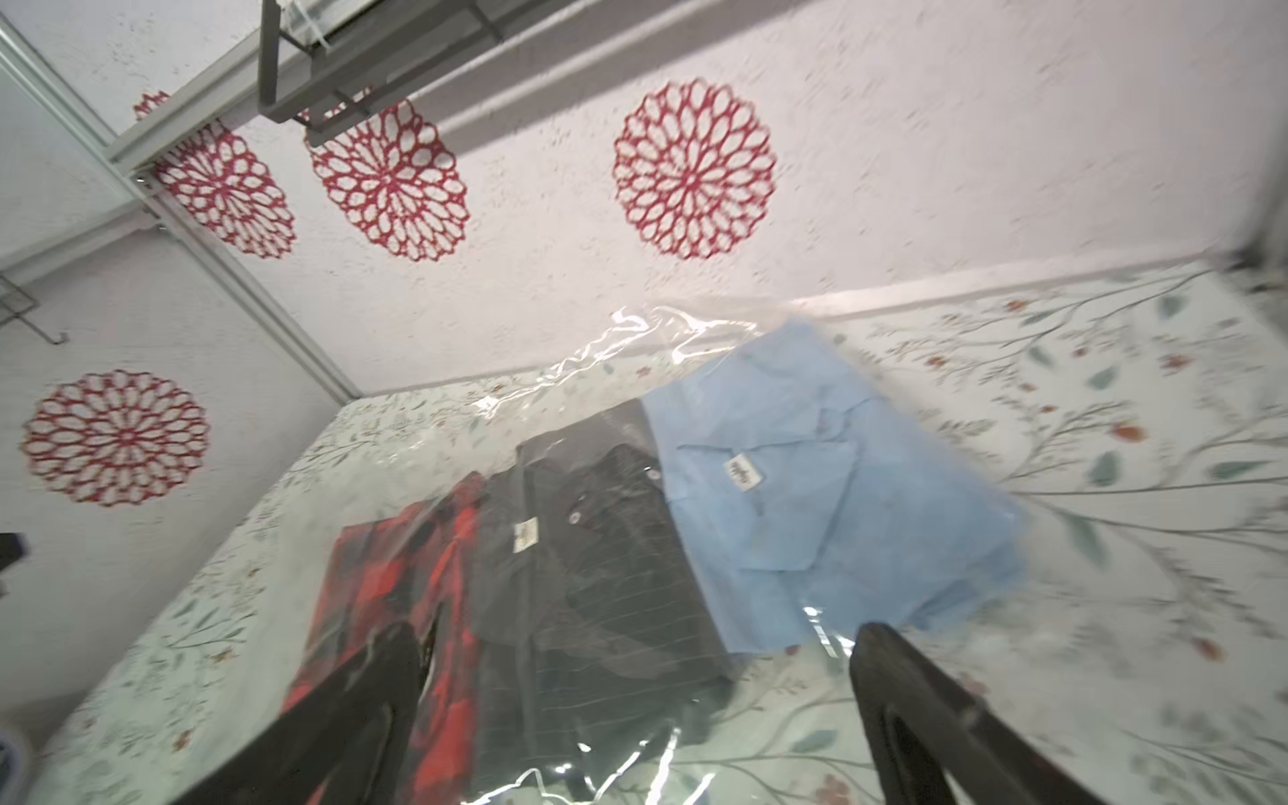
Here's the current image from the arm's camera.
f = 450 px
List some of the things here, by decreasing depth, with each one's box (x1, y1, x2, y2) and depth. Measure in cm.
1. gray metal rack: [258, 0, 572, 147], 35.6 cm
2. light blue folded shirt: [643, 321, 1027, 653], 34.2 cm
3. clear plastic bag: [190, 302, 1026, 805], 31.5 cm

